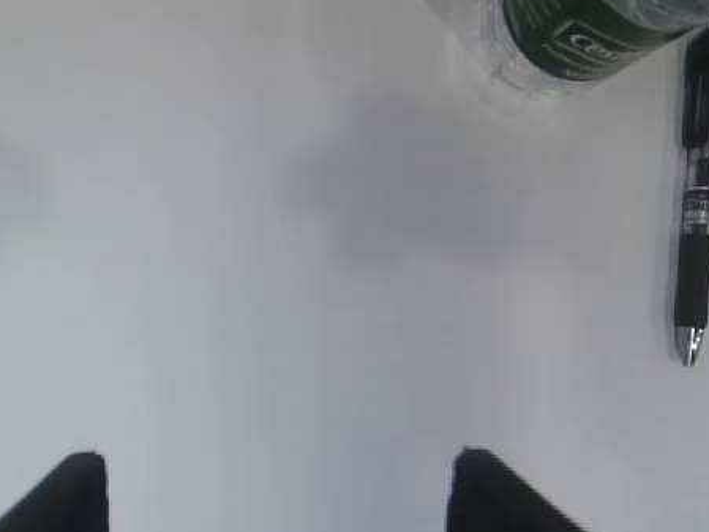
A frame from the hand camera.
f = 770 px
> What offset, measured in the gripper's frame, separates the fingertips from the pen? Roughly is fine. Reply in plain English.
The fingertips need to go 0.18 m to the right, 0.05 m up and 0.23 m forward.
> Estimate the sideways and vertical offset of the bottle from the gripper's line of sight. Roughly is fine. Reply in plain English.
0.10 m to the right and 0.07 m up in the tool frame.
> What's the remaining forward stroke to the bottle? Roughly is fine. Reply in plain English.
0.17 m forward.
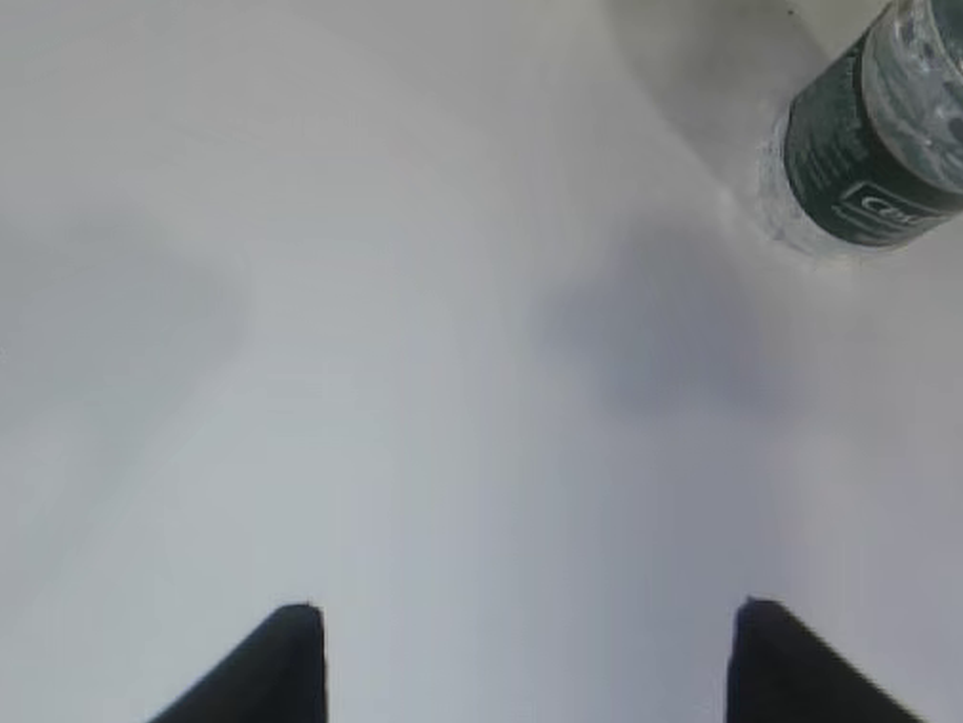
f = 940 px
> What offset, measured in the gripper's frame, separates the fingertips from the bottle? Roughly is fine. Reply in plain English.
The fingertips need to go 0.10 m to the right, 0.06 m up and 0.14 m forward.
